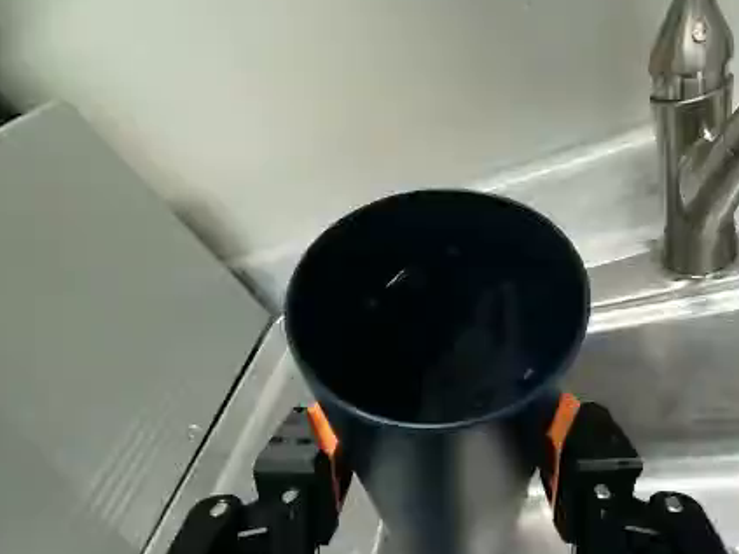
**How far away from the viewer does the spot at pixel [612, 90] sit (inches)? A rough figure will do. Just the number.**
14

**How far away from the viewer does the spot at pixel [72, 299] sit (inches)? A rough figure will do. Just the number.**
15

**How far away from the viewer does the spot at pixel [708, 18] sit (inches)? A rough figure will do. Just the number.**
9

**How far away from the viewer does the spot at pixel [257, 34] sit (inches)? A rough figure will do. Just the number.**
16

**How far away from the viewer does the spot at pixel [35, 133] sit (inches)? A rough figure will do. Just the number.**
16

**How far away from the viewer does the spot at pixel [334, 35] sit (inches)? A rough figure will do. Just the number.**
16

